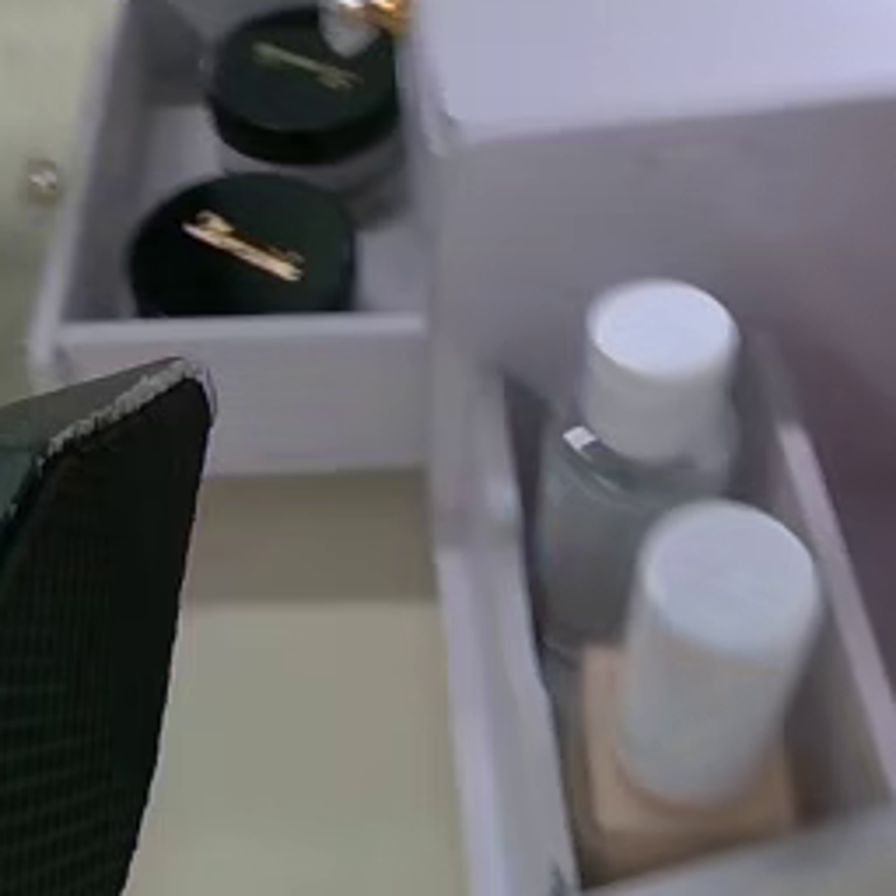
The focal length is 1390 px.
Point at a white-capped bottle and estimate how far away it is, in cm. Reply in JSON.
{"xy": [642, 442], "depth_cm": 24.5}
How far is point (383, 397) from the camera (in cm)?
32.6
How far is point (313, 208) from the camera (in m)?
0.342
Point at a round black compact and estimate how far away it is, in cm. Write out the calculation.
Pixel: (253, 239)
Edge pixels: (131, 246), (355, 246)
Apparent size = 355 - 131 = 224 px
Actual size ≈ 5.4 cm
Distance from the camera = focal length · actual size / apparent size = 1390 · 5.4 / 224 = 33.5 cm
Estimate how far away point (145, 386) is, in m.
0.091
